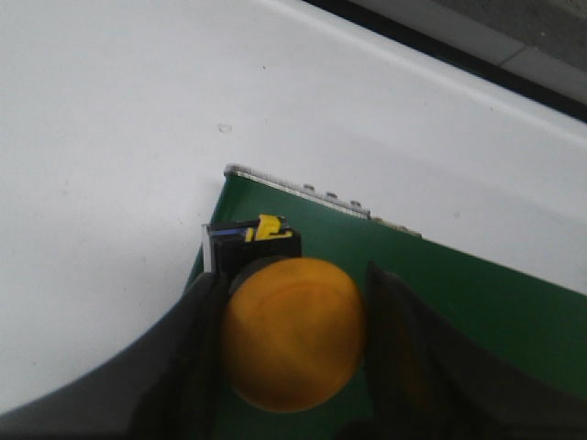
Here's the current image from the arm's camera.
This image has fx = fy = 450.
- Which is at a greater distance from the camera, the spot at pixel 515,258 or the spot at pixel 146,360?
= spot at pixel 515,258
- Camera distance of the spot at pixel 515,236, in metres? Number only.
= 0.335
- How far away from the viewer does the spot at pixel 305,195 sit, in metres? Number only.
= 0.235
